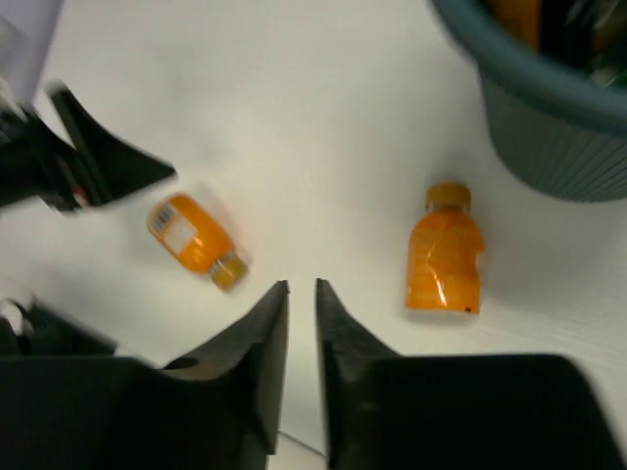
Q1. If motion from the orange-capped bottle at [183, 227]'s position to the yellow cap at [454, 195]'s position continued one more equal step, would it end up to the right or left of the yellow cap at [454, 195]?
A1. Right.

Q2. Suppose the yellow cap at [454, 195] is dragged straight away from the orange-capped bottle at [183, 227]. Which way does it move in the camera's view, right or left?
A2. Right.

